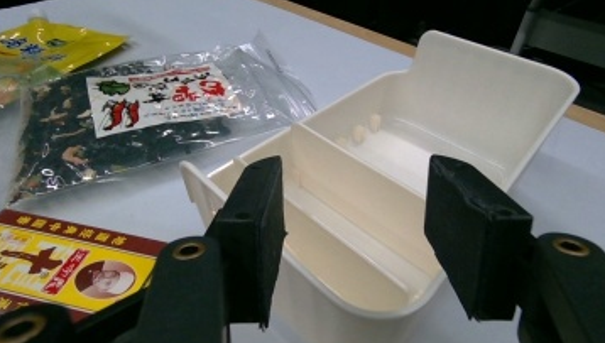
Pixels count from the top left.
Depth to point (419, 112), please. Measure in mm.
330 mm
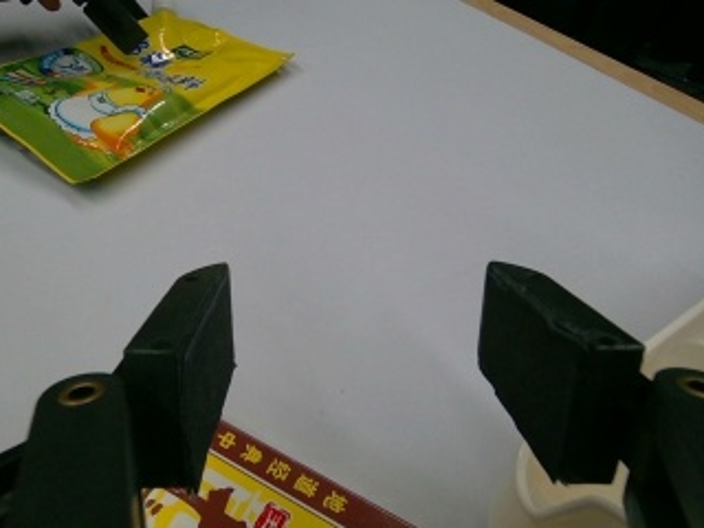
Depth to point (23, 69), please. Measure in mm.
321 mm
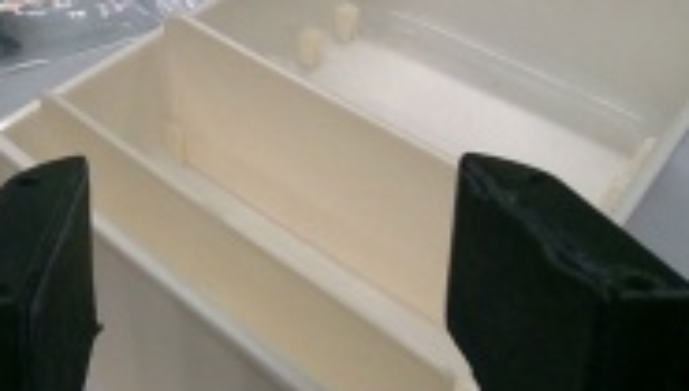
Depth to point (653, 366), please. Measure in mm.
75 mm
